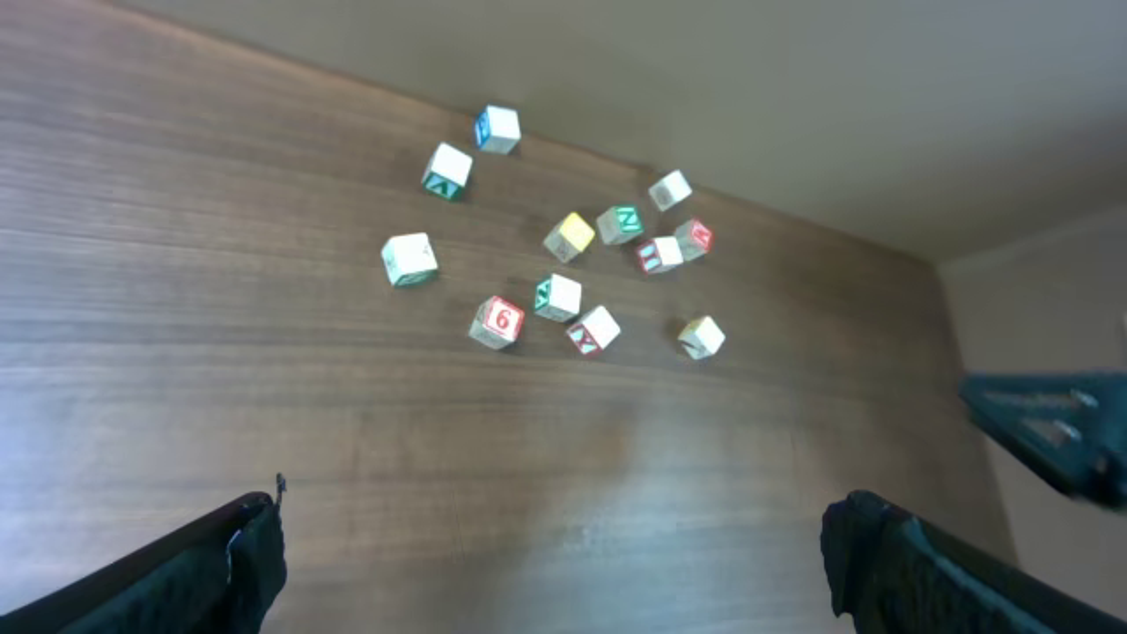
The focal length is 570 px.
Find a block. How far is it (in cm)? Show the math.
Location: (409, 254)
Opposite edges: (403, 237), (417, 285)
Size in the image = sqrt((417 - 403)^2 + (285 - 237)^2) = 50 px
Physical size: about 3.8 cm
Depth = focal length * physical size / size in the image = 570 * 3.8 / 50 = 43.3 cm
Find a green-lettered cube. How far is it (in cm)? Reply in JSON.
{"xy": [620, 221], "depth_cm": 56.1}
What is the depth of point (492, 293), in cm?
49.5
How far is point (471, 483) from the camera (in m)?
0.438
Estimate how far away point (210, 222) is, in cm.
39.3
